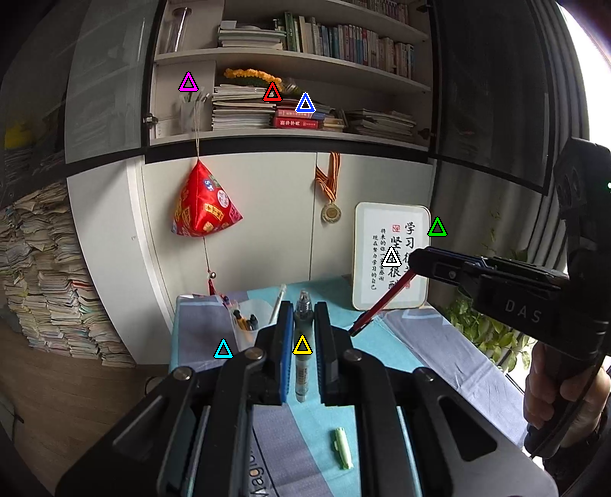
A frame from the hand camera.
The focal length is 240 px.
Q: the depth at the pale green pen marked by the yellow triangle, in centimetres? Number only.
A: 11.5
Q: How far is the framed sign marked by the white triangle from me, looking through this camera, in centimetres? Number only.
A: 49.9
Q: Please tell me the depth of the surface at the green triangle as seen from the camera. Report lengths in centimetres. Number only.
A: 93.8
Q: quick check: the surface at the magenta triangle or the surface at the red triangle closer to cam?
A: surface at the magenta triangle
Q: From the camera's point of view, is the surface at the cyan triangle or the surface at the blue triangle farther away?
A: surface at the blue triangle
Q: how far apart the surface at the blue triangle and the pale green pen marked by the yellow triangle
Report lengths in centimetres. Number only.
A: 88.5
